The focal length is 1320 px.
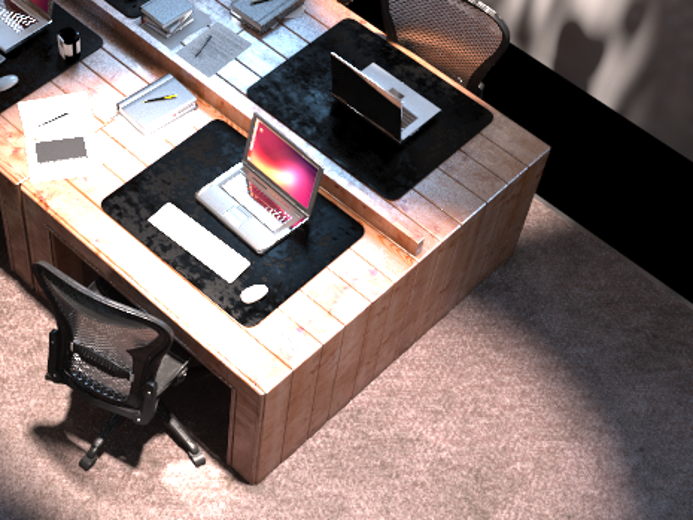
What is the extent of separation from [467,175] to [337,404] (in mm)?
1089

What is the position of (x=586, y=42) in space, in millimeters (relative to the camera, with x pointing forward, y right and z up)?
(6541, 1148, 1045)

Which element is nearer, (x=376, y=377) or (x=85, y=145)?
(x=85, y=145)

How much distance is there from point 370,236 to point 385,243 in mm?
67

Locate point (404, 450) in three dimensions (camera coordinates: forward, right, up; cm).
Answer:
(553, 24, -80)

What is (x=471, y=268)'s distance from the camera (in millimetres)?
5830

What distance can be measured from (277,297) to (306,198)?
44 cm

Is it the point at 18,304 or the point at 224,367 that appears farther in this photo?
the point at 18,304

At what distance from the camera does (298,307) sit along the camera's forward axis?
5016 millimetres

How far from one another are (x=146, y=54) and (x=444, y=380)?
1.92 m

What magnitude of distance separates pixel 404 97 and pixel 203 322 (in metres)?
1.41

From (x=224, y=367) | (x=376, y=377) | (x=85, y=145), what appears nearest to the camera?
(x=224, y=367)

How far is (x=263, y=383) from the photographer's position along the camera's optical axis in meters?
4.80

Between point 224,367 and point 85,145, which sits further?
point 85,145

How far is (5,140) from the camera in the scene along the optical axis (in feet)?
17.6

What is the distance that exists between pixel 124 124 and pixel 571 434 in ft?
7.51

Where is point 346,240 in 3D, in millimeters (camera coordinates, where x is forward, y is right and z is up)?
(5226, -2, 75)

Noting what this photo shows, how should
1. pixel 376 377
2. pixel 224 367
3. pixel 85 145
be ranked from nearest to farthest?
pixel 224 367
pixel 85 145
pixel 376 377

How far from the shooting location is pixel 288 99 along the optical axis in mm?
5648

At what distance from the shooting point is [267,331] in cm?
493

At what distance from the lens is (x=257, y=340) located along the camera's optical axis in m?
4.91

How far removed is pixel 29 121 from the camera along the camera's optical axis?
17.8 ft

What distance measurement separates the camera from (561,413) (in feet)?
18.8
